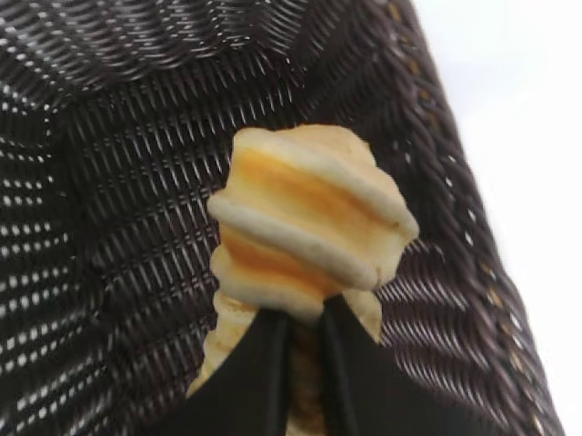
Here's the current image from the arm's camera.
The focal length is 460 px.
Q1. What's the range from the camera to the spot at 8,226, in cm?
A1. 20.4 centimetres

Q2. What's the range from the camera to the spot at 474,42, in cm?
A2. 26.5 centimetres

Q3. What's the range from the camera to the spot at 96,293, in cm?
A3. 22.1 centimetres

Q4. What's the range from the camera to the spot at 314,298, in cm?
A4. 11.9 centimetres

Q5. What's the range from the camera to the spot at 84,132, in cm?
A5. 22.2 centimetres

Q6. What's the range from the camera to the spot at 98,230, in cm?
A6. 22.2 centimetres

